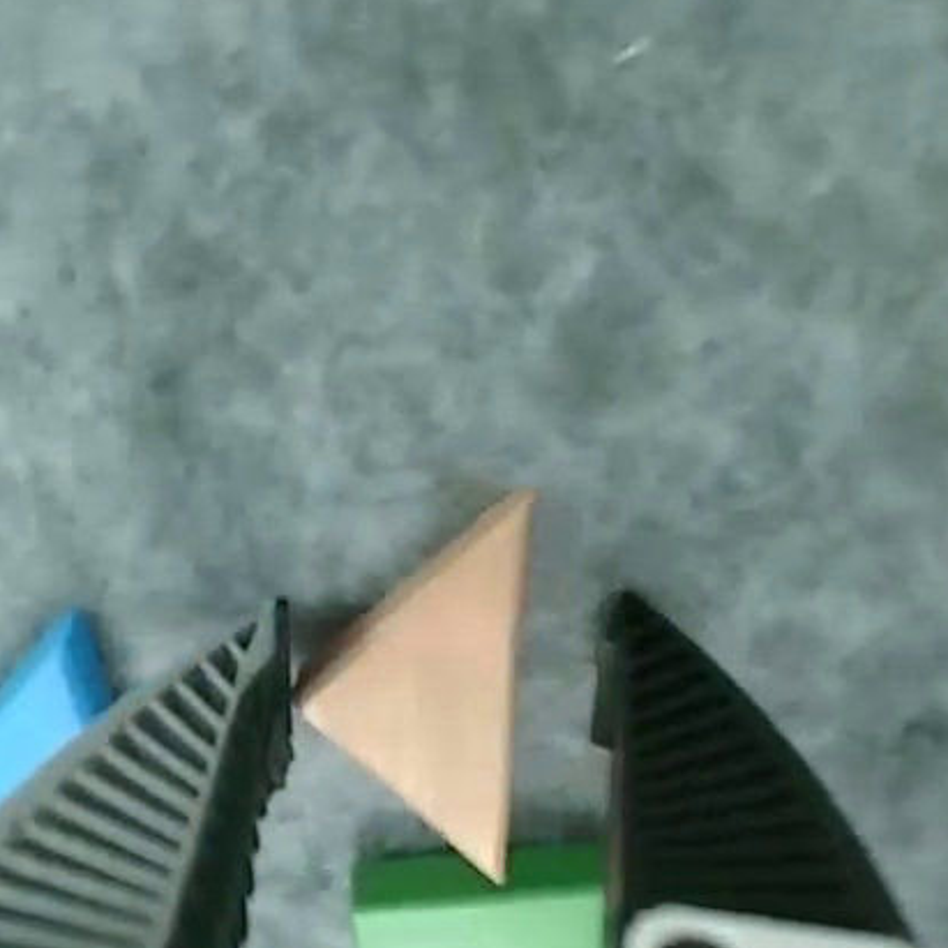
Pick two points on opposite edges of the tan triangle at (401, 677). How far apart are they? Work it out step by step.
True size ≈ 2.4 cm
Edge pixels: (302, 669), (512, 686)
Apparent size = √((512 − 302)² + (686 − 669)²) = 211 px
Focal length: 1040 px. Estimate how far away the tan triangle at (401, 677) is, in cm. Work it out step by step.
Distance from the camera = focal length × true size / apparent size = 1040 × 2.4 / 211 = 11.8 cm
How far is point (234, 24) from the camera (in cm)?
9.1
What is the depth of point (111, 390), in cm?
10.4
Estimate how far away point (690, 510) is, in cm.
11.2
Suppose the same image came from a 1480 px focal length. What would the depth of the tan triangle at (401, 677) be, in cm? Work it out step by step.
Distance from the camera = focal length × true size / apparent size = 1480 × 2.4 / 211 = 16.8 cm
